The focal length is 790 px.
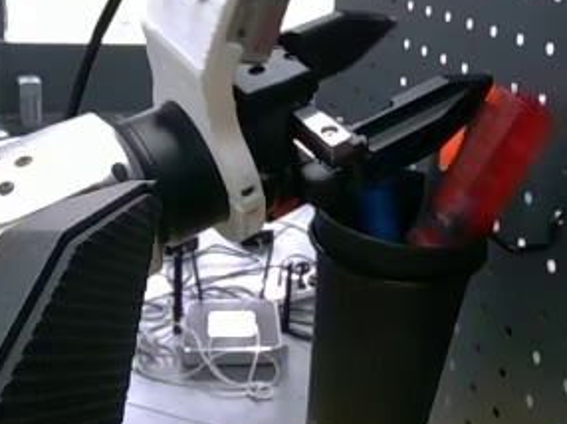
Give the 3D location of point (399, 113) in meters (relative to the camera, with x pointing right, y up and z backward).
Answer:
(0.049, 0.041, -0.324)

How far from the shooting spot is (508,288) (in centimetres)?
39.0

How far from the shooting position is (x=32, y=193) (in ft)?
0.844

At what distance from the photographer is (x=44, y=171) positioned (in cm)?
26.5

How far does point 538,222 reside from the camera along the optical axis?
1.170 ft

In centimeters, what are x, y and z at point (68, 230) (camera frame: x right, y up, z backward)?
(-2.2, -0.2, -8.4)

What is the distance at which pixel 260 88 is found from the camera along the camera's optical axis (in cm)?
28.1

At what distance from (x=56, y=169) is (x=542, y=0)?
8.52 inches

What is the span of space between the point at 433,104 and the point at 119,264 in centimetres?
25.4

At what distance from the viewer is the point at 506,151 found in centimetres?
32.1

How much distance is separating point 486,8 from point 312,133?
0.482ft

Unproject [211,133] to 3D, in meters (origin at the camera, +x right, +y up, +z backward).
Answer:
(-0.024, 0.027, -0.268)

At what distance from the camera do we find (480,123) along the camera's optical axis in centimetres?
32.8

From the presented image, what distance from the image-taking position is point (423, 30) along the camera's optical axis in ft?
1.490

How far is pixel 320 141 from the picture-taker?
28.7 cm

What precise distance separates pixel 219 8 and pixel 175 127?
2.02 inches

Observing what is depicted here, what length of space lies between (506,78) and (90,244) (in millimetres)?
319

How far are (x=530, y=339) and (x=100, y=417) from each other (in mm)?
325
